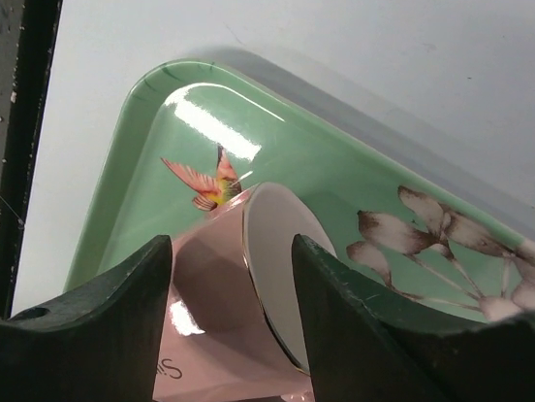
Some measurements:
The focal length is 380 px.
Input: Can you tell me the distance from the gripper's fingers to the mug at (233, 345)?
A. 6.7 in B. 3.2 in C. 1.5 in D. 14.2 in
Output: C. 1.5 in
Input: How far ahead of your fingertips is the tray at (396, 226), counting only the way the gripper faces?
A. 0.2 in B. 0.4 in C. 0.9 in
Output: C. 0.9 in
Input: I need to line up with the tray. How far sideways?
A. left 3.1 in B. right 3.1 in
Output: B. right 3.1 in
